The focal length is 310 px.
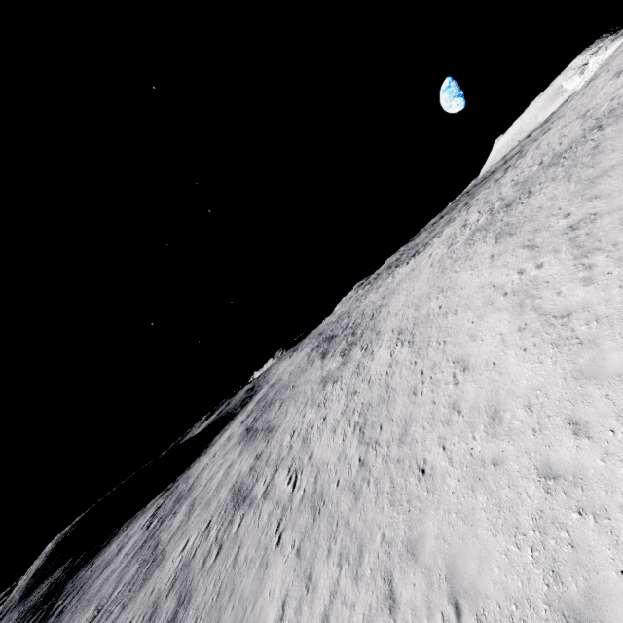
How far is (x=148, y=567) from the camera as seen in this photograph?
2917cm

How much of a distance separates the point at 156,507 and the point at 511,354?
60.9m

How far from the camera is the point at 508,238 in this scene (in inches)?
580

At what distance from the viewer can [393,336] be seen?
21.1 meters

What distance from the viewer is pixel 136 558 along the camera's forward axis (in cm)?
3447

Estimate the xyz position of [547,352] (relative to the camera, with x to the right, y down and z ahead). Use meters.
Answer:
(6.04, 1.06, 7.97)

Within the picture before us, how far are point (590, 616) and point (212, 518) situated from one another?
1090 inches

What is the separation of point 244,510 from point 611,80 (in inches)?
1306

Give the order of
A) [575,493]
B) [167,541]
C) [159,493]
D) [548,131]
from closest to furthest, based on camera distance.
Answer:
1. [575,493]
2. [548,131]
3. [167,541]
4. [159,493]

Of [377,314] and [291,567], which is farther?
[377,314]

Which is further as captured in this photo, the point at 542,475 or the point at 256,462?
the point at 256,462

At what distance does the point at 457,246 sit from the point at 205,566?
27.6 metres

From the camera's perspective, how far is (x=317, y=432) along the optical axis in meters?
20.5

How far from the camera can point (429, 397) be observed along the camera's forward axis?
1183 centimetres

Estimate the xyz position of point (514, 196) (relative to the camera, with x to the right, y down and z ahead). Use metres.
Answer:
(12.04, -6.84, 18.48)

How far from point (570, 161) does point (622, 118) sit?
215 cm

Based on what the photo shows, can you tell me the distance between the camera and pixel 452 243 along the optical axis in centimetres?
2558

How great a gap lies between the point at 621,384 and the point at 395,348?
13.2 metres

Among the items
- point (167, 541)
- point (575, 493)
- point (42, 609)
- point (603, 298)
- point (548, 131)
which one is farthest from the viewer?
point (42, 609)

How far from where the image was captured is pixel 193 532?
26.8 m

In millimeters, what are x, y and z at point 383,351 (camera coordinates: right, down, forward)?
(4759, 2687, 20719)

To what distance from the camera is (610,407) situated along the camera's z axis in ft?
18.9

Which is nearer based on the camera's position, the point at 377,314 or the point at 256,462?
the point at 256,462
